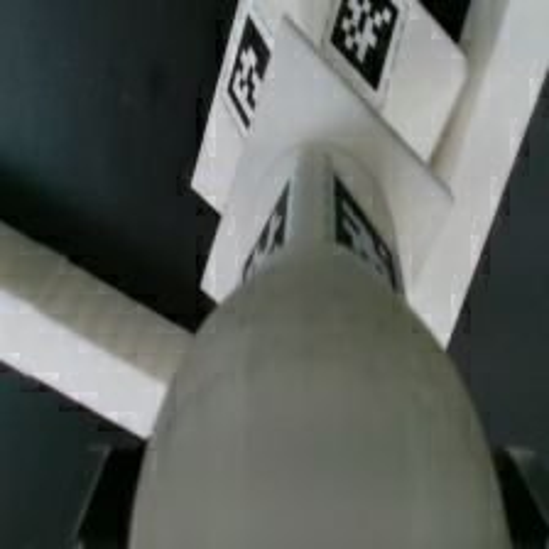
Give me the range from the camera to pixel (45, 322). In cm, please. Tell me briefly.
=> Roughly 17.2 cm from the viewpoint.
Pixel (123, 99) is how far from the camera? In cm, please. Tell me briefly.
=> 17.8 cm.
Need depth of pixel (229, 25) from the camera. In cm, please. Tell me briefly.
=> 16.9 cm, roughly.
